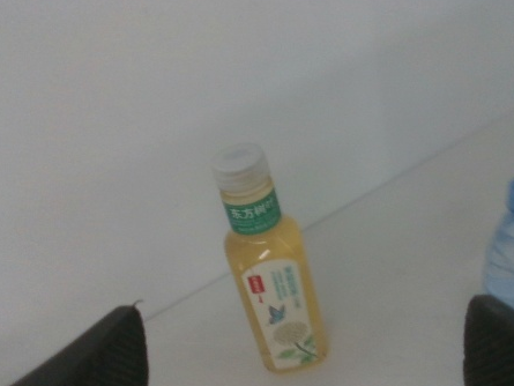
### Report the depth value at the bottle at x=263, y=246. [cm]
Roughly 38.1 cm from the viewpoint.

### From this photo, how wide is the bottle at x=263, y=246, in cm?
5.6 cm or so.

